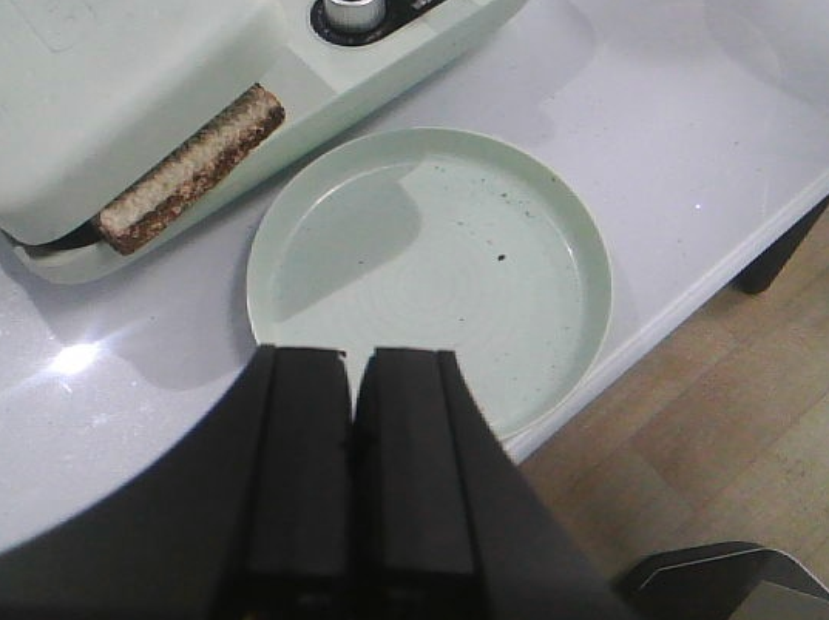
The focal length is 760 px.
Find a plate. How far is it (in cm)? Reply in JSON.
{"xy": [416, 238], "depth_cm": 41.3}
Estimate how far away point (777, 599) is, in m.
0.788
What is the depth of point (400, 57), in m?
0.411
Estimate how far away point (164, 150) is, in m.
0.345
